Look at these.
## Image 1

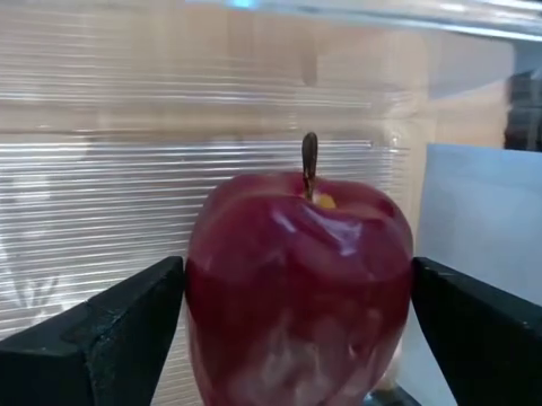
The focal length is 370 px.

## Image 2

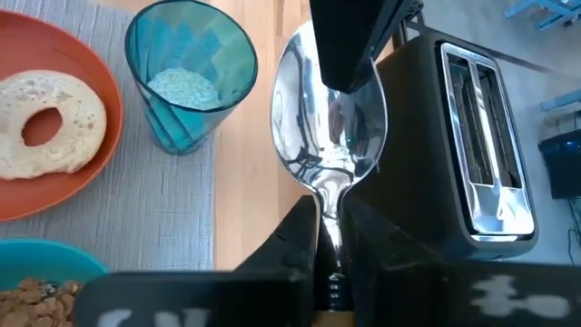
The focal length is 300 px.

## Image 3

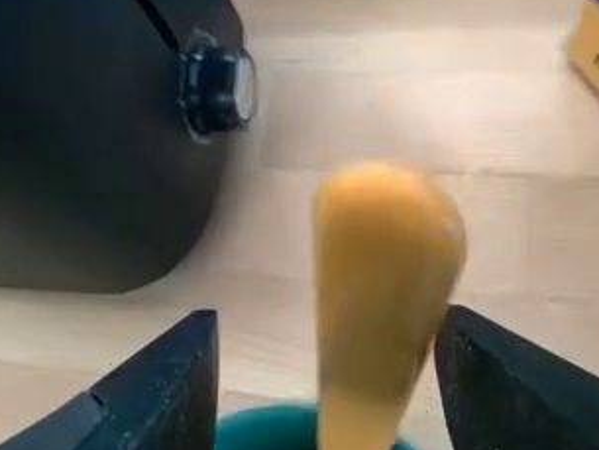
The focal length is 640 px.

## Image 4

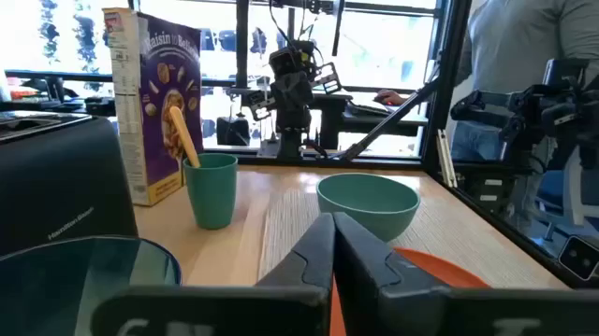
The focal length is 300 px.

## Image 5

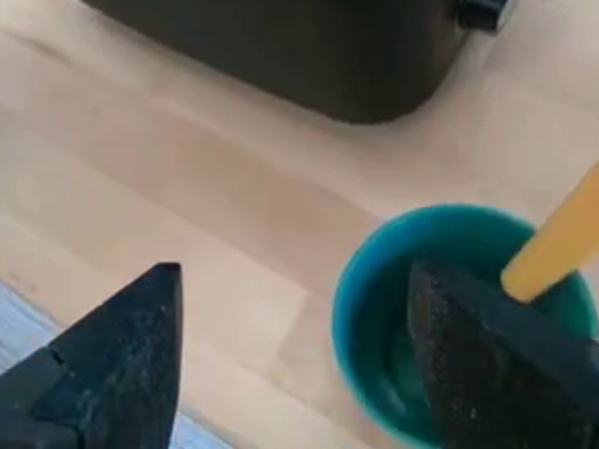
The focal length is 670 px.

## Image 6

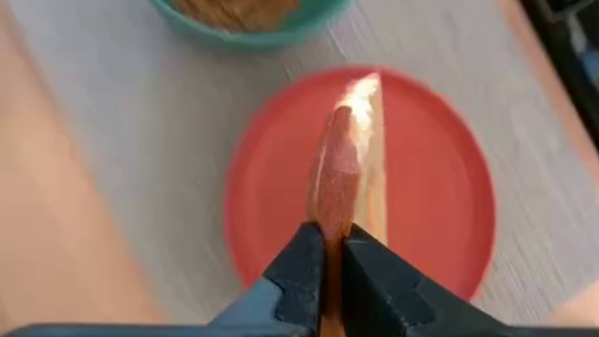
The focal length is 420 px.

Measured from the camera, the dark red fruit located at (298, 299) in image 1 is 87 millimeters away.
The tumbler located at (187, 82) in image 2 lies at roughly 274 millimeters from the camera.
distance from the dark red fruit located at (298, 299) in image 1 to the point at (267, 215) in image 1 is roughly 21 millimeters
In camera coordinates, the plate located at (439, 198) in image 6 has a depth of 315 millimeters.
